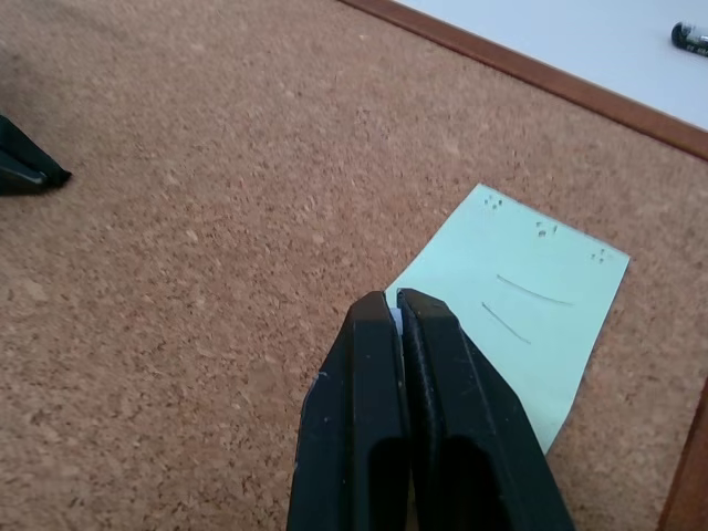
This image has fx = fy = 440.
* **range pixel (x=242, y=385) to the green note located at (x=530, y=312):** 3.0in
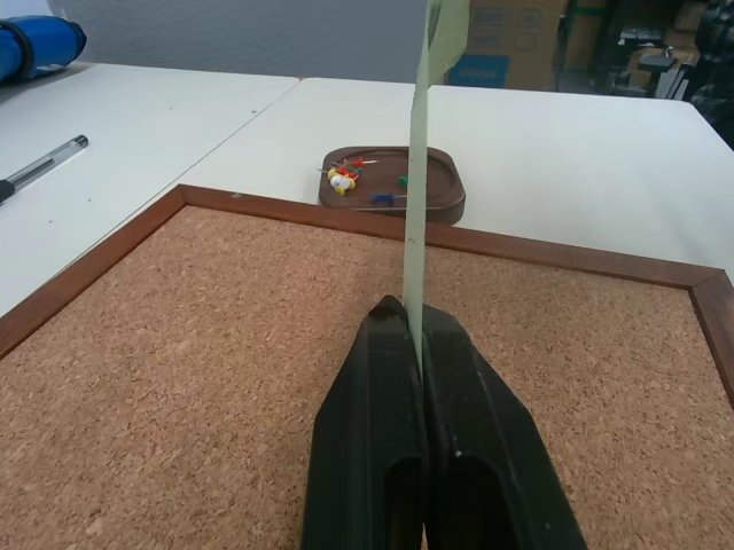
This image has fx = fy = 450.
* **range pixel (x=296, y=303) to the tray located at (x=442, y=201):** 4.5in
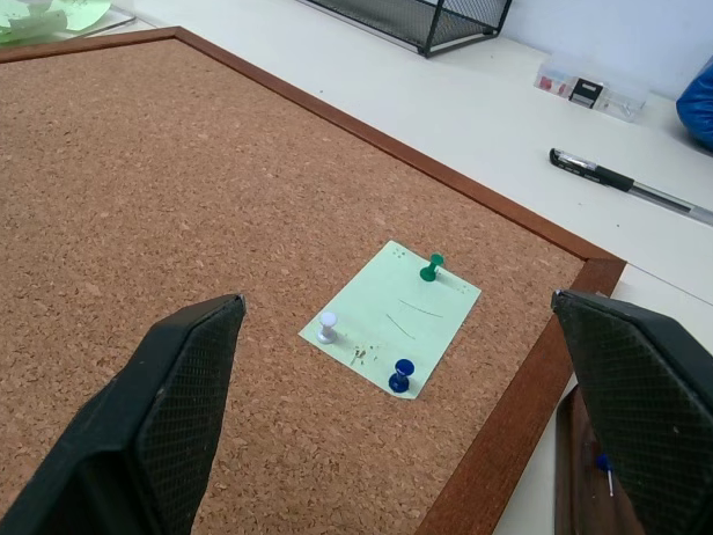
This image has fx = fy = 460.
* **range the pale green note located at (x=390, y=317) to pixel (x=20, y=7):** 14.6in
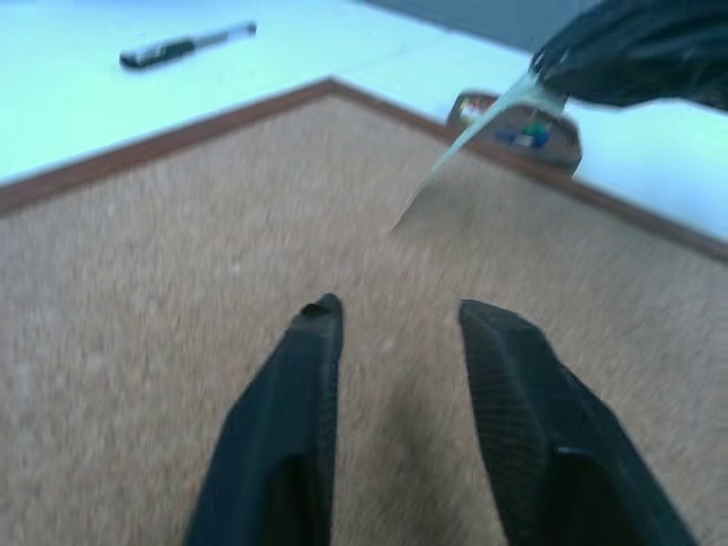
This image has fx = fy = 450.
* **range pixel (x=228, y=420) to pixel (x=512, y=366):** 1.7in
